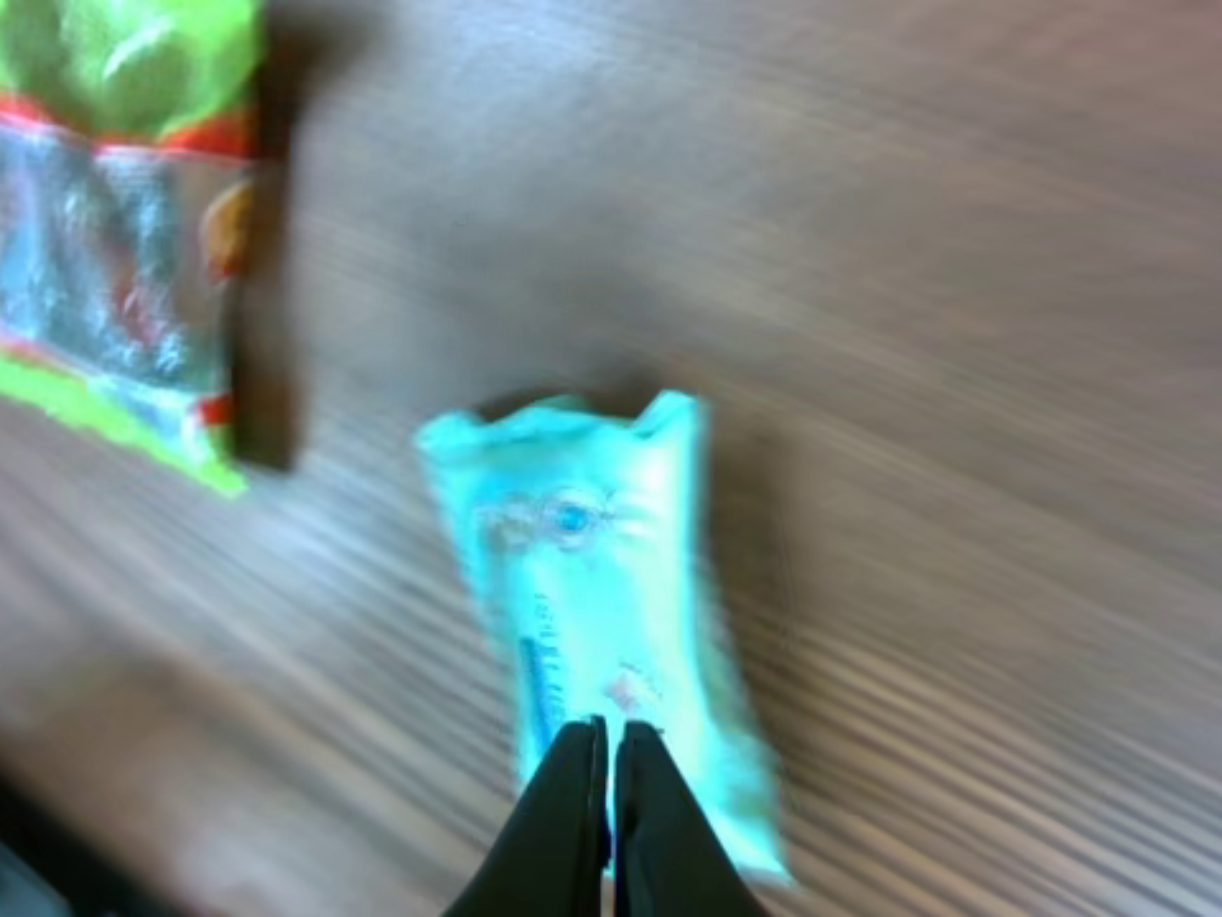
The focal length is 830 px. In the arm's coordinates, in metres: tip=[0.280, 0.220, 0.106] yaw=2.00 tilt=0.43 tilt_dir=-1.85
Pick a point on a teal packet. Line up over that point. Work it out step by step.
Teal packet: pixel (568, 485)
Spot straight below the gripper: (765, 535)
Offset right in the picture ≈ -0.039 m
Offset up in the picture ≈ 0.016 m
Picture right, in the arm's axes = (cos(yaw), sin(yaw)) = (cos(2.00), sin(2.00)) = (-0.416, 0.909)
Picture up, in the arm's axes = (-sin(yaw), cos(yaw)) = (-0.909, -0.416)
Move = offset right × picture right + offset up × picture up = -0.039 × (-0.416, 0.909) + 0.016 × (-0.909, -0.416) = (0.002, -0.042) m
Target = tip + move = (0.280, 0.220) + (0.002, -0.042) = (0.282, 0.178) m
Distance to move = √(0.002² + (-0.042)²) = 0.042 m
Lined up before the move (within 0.02 m)? 0.042 ≥ 0.02, so no
